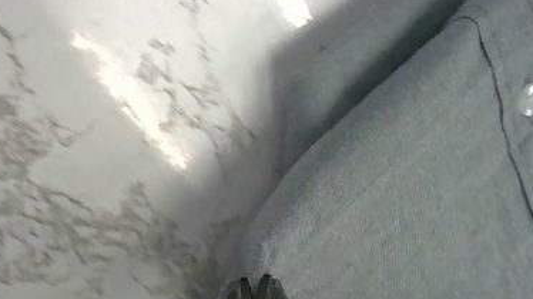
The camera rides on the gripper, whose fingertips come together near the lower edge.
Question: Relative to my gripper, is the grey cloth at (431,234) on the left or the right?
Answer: Right.

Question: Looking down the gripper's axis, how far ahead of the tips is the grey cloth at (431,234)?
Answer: 50 mm.

